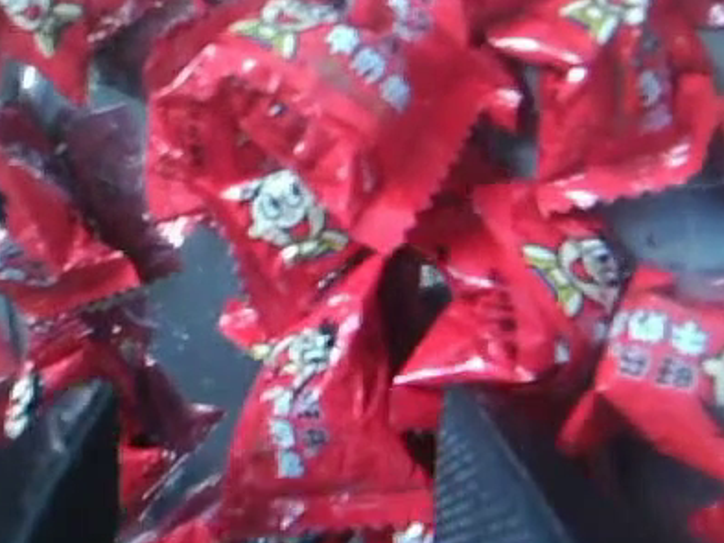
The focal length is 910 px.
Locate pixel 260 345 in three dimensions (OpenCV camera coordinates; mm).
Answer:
(-17, 12, 149)

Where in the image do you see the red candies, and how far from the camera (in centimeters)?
[290, 197], 13.0 centimeters

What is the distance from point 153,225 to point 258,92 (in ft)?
0.172

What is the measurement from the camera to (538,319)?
120 millimetres

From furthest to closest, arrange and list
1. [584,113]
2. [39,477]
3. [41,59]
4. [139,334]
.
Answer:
[139,334] > [41,59] > [584,113] > [39,477]

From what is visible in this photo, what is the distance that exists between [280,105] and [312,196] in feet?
0.054

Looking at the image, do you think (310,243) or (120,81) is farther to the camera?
(120,81)

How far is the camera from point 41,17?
0.135m

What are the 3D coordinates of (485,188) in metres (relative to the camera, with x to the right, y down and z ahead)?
(0.017, -0.011, 0.125)

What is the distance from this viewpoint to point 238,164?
5.21 inches

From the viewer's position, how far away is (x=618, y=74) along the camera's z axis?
0.114 m

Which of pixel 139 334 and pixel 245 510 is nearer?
pixel 245 510

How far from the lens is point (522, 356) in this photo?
0.397ft

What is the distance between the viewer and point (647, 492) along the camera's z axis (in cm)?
12.9

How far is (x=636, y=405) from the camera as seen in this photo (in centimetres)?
11.6

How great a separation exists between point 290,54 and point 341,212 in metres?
0.022

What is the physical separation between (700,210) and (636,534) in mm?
61

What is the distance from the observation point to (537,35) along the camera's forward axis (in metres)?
0.117
